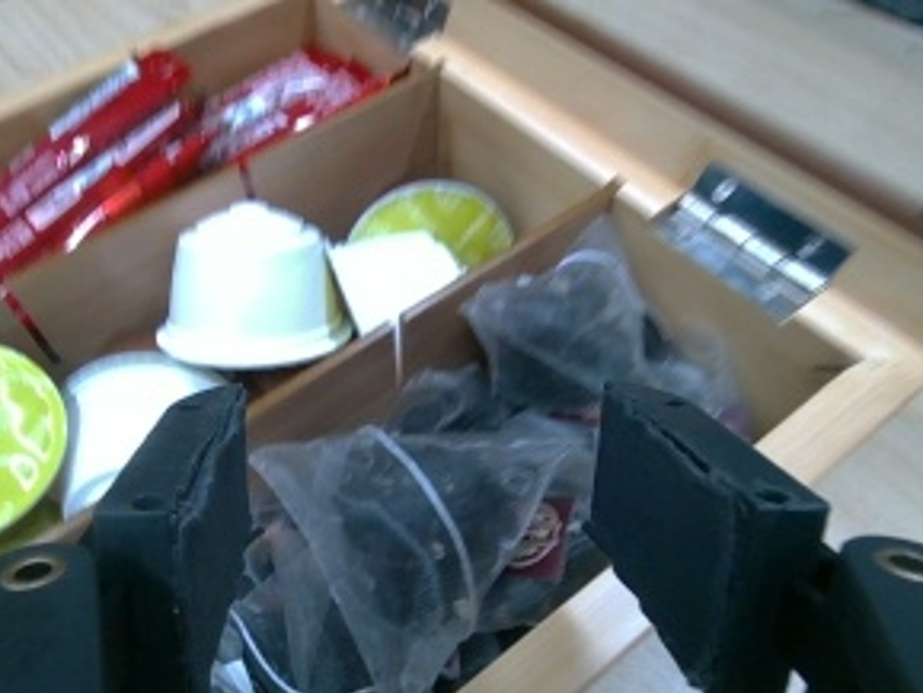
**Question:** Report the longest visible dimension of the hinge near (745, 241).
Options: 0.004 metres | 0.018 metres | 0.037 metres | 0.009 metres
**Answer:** 0.037 metres

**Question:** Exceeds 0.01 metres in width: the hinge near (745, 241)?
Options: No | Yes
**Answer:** Yes

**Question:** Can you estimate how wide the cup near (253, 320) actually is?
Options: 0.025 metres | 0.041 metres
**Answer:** 0.041 metres

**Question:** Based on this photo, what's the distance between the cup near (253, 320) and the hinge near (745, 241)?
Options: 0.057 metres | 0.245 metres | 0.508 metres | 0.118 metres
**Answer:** 0.118 metres

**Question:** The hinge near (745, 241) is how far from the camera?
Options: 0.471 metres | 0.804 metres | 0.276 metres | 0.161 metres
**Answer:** 0.161 metres

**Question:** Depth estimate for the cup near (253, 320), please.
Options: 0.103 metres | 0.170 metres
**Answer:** 0.170 metres

